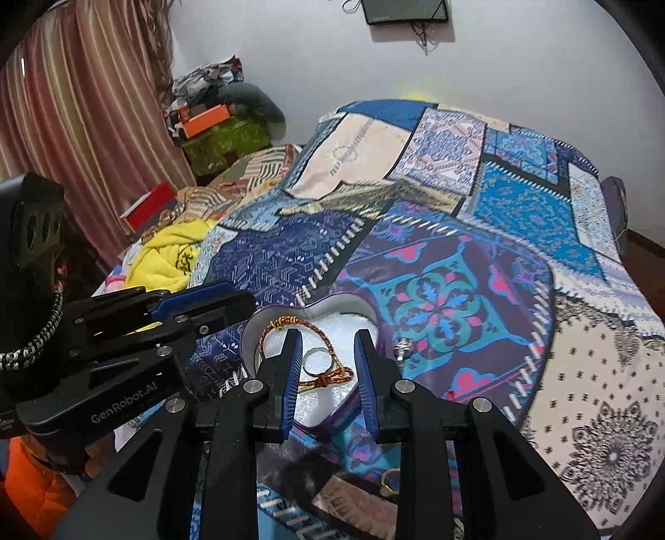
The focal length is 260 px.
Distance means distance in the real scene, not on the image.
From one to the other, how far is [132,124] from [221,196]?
3.937ft

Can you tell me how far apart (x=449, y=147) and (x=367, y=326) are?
49.6 cm

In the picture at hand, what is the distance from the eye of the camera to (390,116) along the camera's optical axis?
0.535 metres

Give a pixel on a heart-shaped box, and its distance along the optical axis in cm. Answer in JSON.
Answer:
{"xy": [351, 310], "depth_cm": 18.4}

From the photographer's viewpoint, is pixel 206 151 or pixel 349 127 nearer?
pixel 349 127

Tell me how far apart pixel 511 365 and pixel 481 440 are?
135 millimetres

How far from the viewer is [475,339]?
161mm

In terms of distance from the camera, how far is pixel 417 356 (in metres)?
0.172

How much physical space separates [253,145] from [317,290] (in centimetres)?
158.4

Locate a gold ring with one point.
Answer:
[390, 484]

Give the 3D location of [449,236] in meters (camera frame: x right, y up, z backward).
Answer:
(0.122, 0.038, -0.228)

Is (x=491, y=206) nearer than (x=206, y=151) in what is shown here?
Yes

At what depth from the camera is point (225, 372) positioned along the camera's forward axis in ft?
0.636

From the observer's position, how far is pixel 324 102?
127.7 cm

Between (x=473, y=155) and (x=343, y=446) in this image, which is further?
(x=473, y=155)

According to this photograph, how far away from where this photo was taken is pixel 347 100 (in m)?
1.211

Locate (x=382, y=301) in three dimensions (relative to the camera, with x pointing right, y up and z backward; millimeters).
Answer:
(48, -22, -207)

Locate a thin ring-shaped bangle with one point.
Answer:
[314, 362]

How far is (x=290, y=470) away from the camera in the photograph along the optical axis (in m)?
0.131

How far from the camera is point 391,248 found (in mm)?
234
